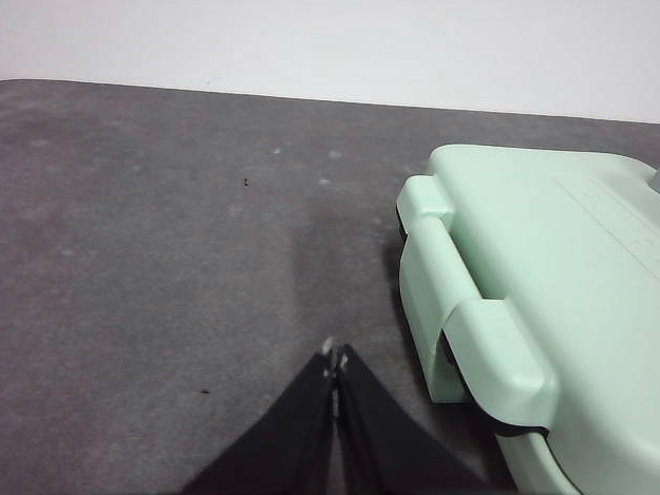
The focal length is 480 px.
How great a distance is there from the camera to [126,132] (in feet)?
1.696

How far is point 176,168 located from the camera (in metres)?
0.456

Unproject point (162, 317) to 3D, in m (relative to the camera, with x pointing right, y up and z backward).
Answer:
(-0.100, -0.042, -0.288)

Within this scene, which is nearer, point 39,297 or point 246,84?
point 39,297

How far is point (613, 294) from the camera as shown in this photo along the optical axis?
202 millimetres

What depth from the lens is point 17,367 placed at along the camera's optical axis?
24.9cm

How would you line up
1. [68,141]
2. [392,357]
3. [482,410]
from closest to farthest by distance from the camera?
[482,410]
[392,357]
[68,141]

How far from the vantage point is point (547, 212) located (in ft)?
0.853

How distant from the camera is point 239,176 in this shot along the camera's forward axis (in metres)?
0.453

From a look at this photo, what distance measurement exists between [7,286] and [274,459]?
11.59 inches

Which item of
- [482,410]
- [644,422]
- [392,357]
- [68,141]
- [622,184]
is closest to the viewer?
[644,422]

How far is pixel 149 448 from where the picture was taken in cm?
21.9

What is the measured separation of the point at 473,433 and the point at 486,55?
0.589 m

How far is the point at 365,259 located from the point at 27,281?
223 millimetres

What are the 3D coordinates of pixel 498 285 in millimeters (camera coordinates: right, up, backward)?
(76, -17, -216)

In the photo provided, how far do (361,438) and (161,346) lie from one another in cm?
21.4

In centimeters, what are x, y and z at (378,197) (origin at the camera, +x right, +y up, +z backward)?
(4.5, 4.6, -44.4)

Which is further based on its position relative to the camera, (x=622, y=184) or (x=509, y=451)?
(x=622, y=184)

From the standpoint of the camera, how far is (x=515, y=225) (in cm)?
24.5

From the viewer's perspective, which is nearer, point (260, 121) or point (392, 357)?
point (392, 357)

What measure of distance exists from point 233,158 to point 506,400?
0.381 m

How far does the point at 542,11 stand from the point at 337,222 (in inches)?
18.99

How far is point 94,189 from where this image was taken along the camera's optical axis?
1.334ft
